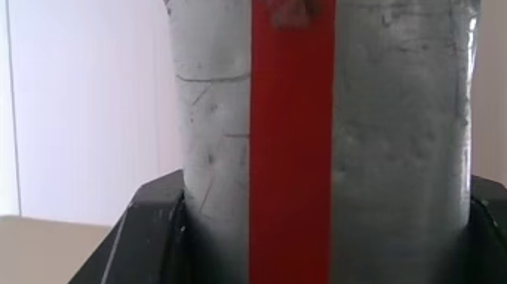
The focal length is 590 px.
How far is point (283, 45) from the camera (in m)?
0.065
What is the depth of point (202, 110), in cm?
7.1
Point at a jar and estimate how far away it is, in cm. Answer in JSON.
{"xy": [317, 167], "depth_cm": 6.6}
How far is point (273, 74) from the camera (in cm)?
6.5
